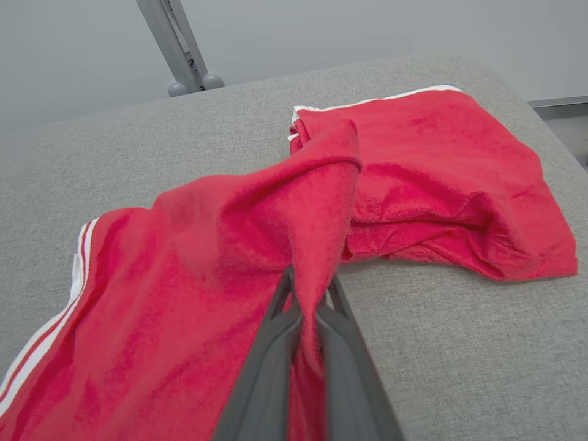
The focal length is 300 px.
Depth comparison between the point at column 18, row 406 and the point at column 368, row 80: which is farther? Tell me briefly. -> The point at column 368, row 80.
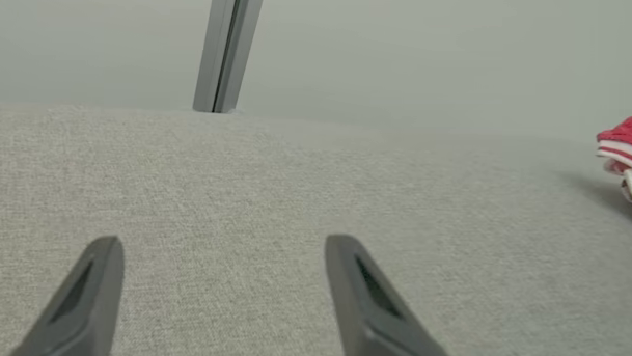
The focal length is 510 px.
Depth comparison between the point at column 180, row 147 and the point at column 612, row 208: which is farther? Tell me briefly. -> The point at column 612, row 208.
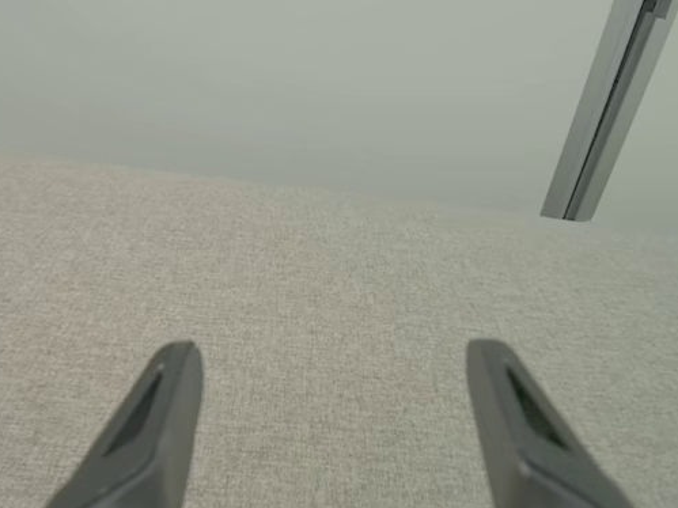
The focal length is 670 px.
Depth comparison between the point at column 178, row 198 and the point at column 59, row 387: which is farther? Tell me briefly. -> The point at column 178, row 198.
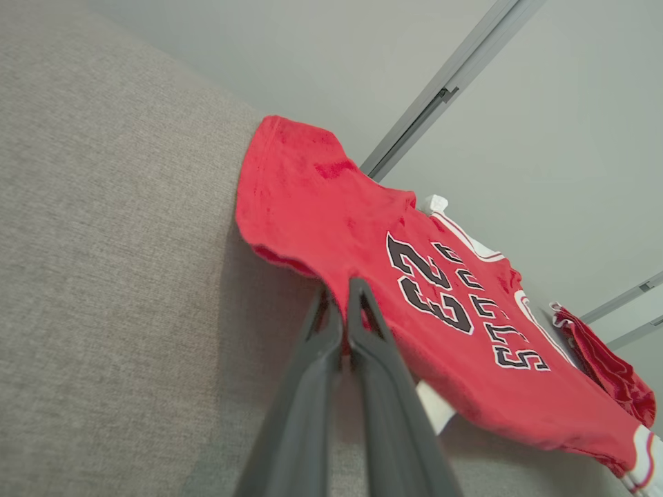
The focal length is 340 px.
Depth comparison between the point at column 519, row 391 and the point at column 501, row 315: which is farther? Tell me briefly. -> The point at column 501, row 315.
